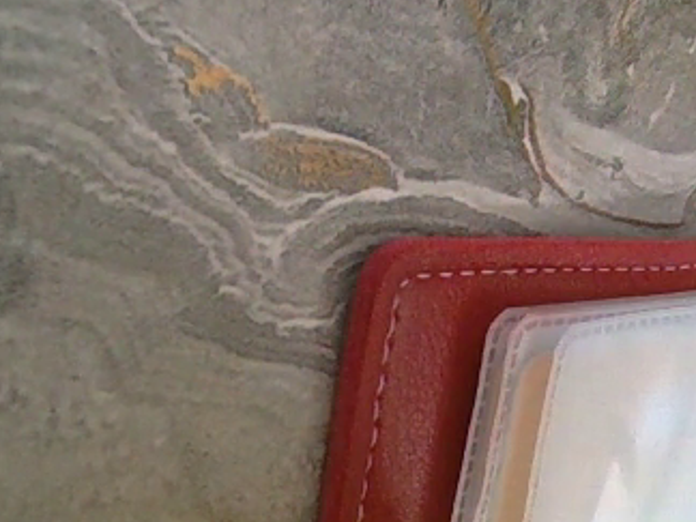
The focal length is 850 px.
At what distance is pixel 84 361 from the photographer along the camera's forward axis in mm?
67

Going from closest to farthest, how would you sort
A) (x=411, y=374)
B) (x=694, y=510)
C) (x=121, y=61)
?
(x=121, y=61) < (x=411, y=374) < (x=694, y=510)

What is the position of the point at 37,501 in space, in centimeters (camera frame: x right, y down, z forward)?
(-2.5, 1.9, 6.7)

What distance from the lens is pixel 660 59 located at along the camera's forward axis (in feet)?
0.333

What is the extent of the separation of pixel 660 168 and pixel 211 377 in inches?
2.58

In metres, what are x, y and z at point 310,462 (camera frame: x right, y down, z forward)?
(-0.004, 0.020, 0.084)

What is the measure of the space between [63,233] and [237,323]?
1.8 cm

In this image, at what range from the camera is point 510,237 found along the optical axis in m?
0.093

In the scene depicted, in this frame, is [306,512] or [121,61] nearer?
[121,61]

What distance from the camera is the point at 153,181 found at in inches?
2.62

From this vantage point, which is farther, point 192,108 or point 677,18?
point 677,18

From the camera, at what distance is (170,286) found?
7.0cm

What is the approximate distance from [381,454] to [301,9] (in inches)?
1.67

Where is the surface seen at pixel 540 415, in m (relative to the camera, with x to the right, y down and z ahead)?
(0.020, 0.016, 0.087)

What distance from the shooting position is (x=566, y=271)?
0.306 ft

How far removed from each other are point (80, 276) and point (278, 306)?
0.061 ft

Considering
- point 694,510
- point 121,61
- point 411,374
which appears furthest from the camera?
point 694,510

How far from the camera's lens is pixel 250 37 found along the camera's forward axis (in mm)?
69

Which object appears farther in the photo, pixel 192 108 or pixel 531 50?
pixel 531 50

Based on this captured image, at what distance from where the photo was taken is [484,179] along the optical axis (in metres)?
0.089

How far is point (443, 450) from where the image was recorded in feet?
0.286

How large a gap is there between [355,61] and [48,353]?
3.6cm
